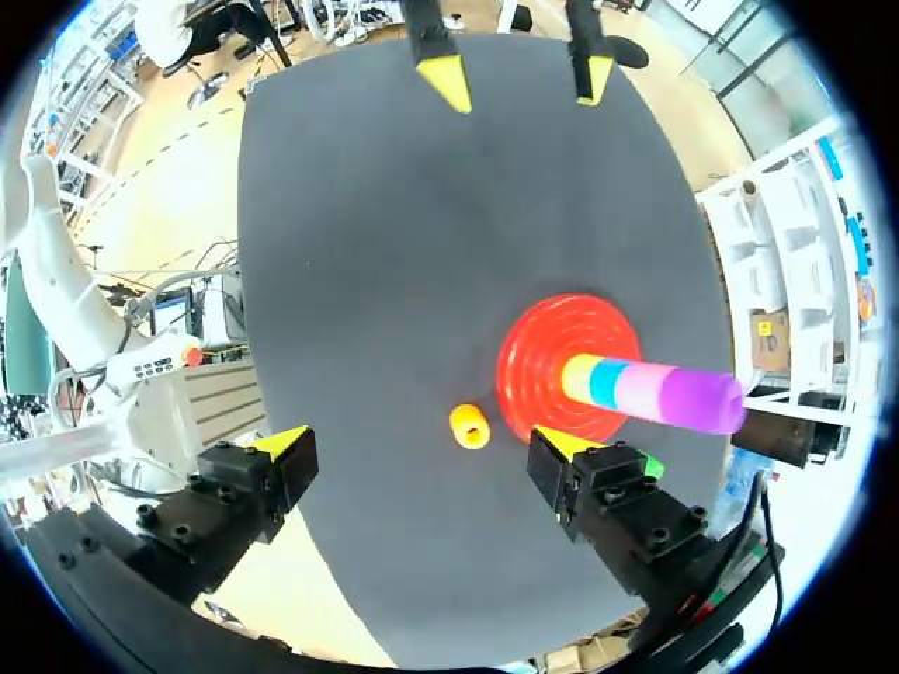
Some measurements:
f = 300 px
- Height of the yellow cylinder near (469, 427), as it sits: 5.4 cm
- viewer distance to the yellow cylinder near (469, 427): 23.7 cm
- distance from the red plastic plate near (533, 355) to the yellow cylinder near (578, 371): 4.6 cm
